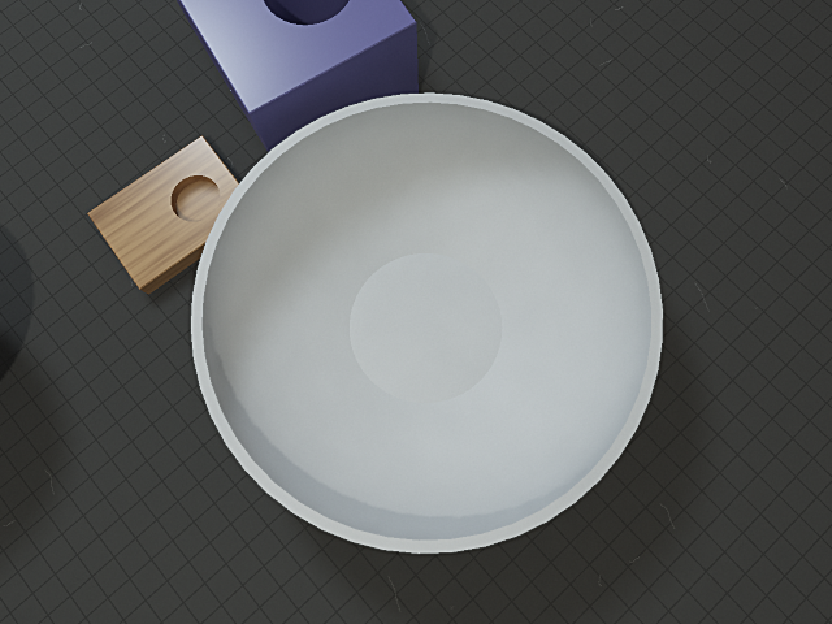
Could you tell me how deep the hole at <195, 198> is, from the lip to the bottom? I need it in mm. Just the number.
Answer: 7
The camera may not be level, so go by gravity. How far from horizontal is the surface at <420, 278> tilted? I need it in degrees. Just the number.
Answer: 0
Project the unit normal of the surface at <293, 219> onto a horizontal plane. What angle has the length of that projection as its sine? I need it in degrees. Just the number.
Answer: 39
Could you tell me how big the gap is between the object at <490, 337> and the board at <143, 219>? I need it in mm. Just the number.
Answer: 24
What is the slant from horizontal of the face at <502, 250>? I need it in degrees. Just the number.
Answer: 21
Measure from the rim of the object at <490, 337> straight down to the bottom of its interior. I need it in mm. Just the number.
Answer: 50
